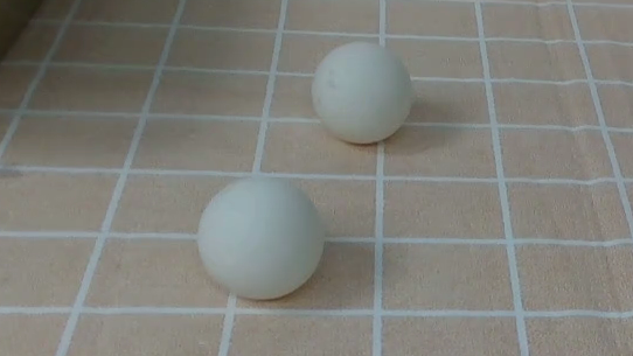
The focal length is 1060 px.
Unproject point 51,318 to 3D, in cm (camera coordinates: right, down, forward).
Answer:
(-8.3, 4.5, 35.6)

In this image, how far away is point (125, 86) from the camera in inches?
18.74

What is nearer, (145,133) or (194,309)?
(194,309)

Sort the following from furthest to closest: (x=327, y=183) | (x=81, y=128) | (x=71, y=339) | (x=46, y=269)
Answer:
(x=81, y=128) > (x=327, y=183) > (x=46, y=269) > (x=71, y=339)

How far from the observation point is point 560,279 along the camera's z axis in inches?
14.39

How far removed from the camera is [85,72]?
48.5 cm

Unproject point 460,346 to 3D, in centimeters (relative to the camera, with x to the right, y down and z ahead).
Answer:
(4.6, 5.4, 33.8)

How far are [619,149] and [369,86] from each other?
10.9 cm

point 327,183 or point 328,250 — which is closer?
point 328,250

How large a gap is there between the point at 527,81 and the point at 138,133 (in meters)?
0.17

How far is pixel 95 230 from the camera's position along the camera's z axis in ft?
1.29

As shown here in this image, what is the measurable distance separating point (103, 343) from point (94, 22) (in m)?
0.22

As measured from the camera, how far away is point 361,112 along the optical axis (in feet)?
1.37

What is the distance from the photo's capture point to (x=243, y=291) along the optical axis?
0.35m

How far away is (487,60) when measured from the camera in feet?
1.63

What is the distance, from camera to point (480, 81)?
18.91 inches

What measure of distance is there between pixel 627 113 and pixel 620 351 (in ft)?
0.51

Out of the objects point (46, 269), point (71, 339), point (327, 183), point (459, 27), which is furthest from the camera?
point (459, 27)

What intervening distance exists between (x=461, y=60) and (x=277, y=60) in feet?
0.28

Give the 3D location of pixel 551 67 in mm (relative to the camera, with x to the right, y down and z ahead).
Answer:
(109, -53, 491)

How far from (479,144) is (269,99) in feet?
0.31

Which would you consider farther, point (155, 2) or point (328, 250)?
point (155, 2)

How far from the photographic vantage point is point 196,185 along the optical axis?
0.41m
